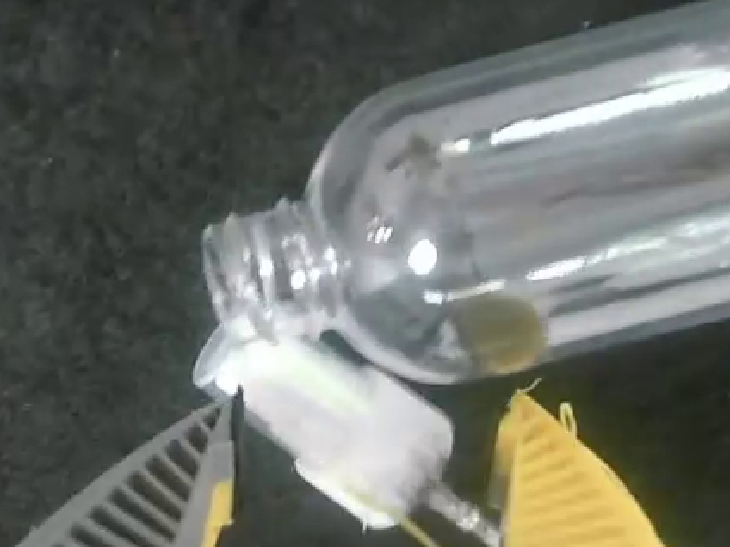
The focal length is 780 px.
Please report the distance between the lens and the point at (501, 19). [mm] 126 millimeters
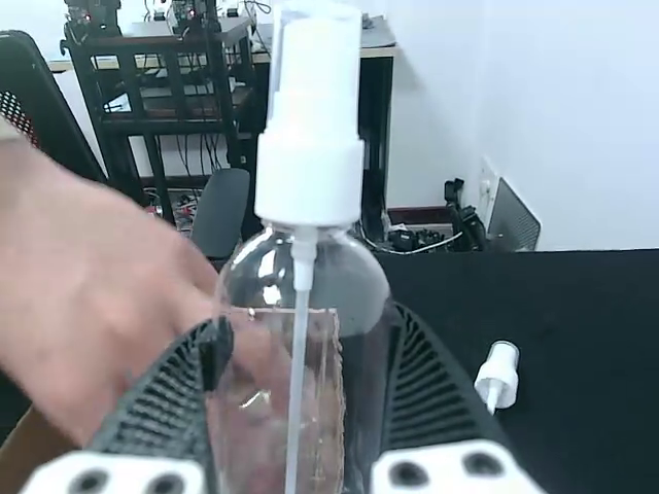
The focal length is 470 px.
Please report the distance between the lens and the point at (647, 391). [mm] 268 millimeters
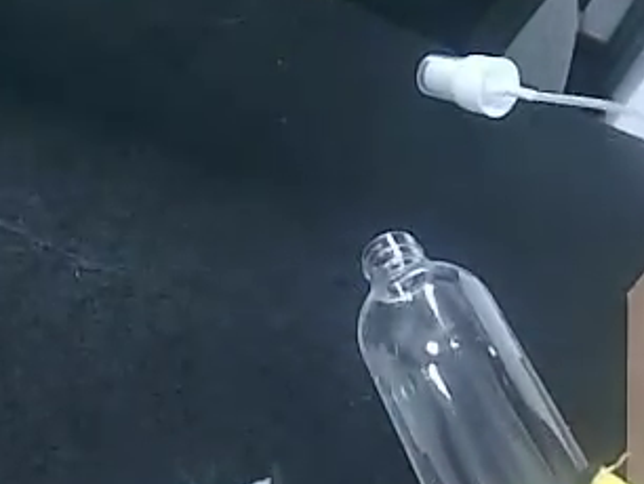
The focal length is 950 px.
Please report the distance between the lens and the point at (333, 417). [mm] 272 millimeters
